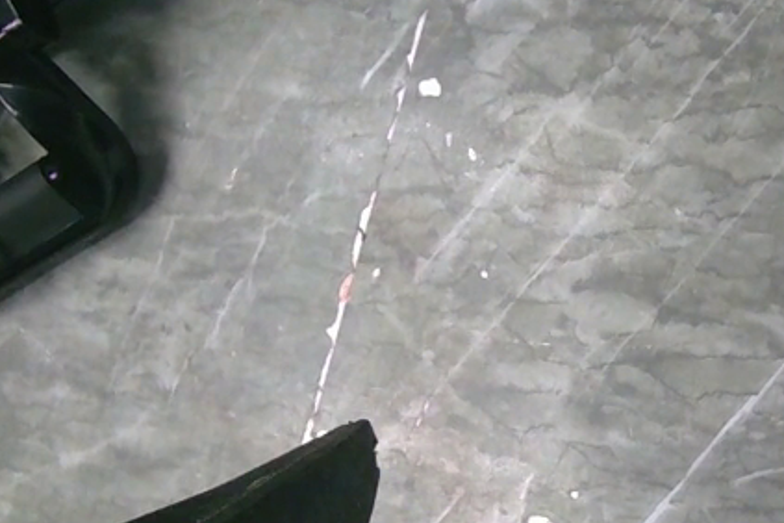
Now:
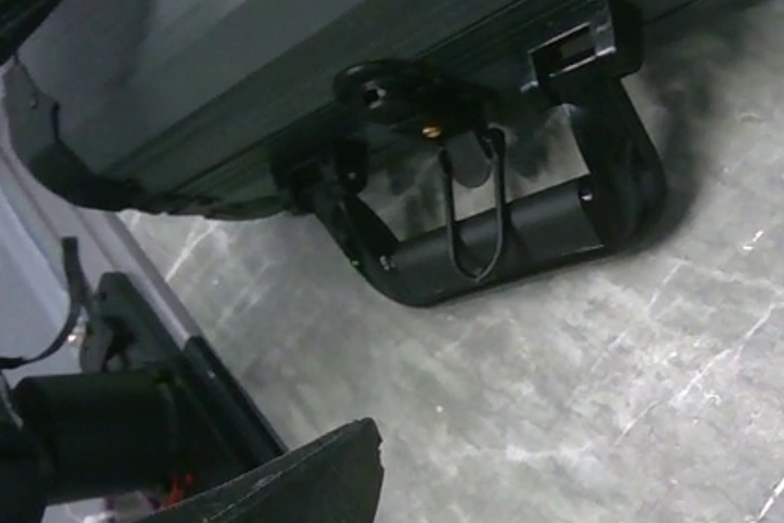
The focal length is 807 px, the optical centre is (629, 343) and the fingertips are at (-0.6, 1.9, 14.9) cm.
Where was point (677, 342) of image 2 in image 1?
[195, 290]
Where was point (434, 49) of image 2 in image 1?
out of view
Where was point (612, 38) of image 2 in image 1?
[14, 10]
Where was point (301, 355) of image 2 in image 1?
out of view
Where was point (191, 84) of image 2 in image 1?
out of view
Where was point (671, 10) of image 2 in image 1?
out of view
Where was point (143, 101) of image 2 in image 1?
out of view
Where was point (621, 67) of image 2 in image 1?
[35, 37]
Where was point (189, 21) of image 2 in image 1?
out of view
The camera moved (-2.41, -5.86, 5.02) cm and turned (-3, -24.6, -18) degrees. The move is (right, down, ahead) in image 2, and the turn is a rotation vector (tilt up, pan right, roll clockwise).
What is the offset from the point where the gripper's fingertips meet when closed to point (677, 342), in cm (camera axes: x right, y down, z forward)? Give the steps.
Match in image 1: (195, 290)
Lens distortion: small
With the camera's turn undone = (195, 290) rotated by (3, 24.6, 18) degrees = (609, 189)
Disparity in y = 189 − 342 = -153 px
Pixels from centre = 189 − 343 = -154 px
Depth = (focal length × move down − pixels from centre × move ahead) / disparity = (807 × (-5.86) − (-154) × 5.02) / (-153) = (-4729.02 − (-773.08)) / (-153) = -3955.94 / (-153) = 25.9 cm
Right of the camera = (x − centre x) × depth / focal length = (677 − 629) × 25.9 / 807 = 1.5 cm
Down from the camera = (y − centre y) × depth / focal length = (342 − 343) × 25.9 / 807 = 0.0 cm
Offset = (right, down, depth) − fingertips = (1.5, 0.0, 25.9) − (-0.6, 1.9, 14.9) = (2.1, -1.9, 11.0) cm
Would the fingertips close on that exact spot? no
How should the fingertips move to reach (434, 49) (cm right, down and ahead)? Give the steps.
Match in image 1: out of view, so can't triangulate
Depth by eye ≈ 22.3 cm
Right of the camera = (x − centre x) × depth / focal length = (434 − 629) × 22.3 / 807 = -5.4 cm
Down from the camera = (y − centre y) × depth / focal length = (49 − 343) × 22.3 / 807 = -8.1 cm
Offset = (right, down, depth) − fingertips = (-5.4, -8.1, 22.3) − (-0.6, 1.9, 14.9) = (-4.8, -10.0, 7.4) cm
Would the fingertips close on that exact spot? no
